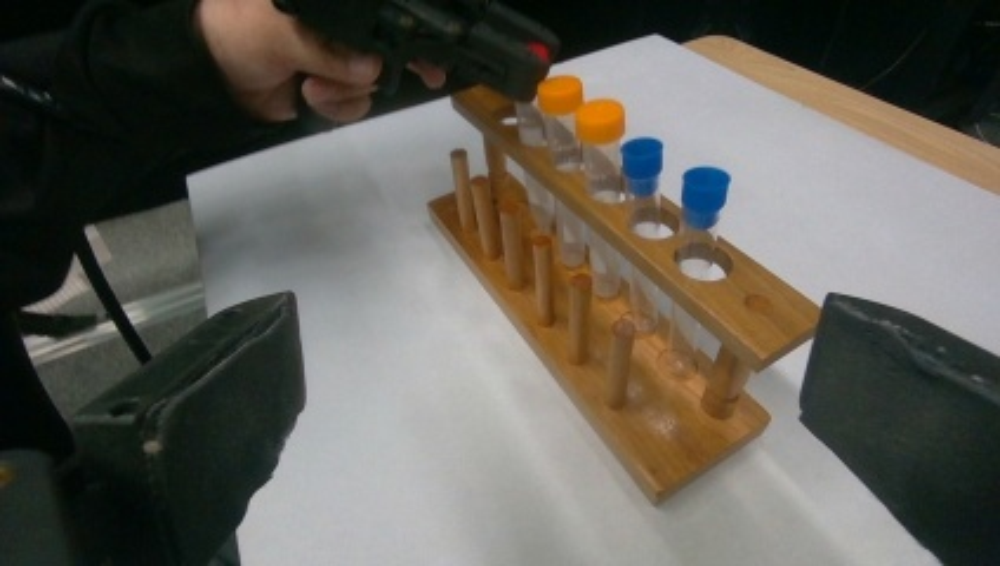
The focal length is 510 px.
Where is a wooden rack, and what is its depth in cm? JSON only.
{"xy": [670, 423], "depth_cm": 23.4}
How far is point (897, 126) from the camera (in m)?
0.445
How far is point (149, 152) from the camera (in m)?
0.297
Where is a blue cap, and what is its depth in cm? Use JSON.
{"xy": [706, 180], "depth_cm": 18.4}
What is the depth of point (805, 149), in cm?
39.8
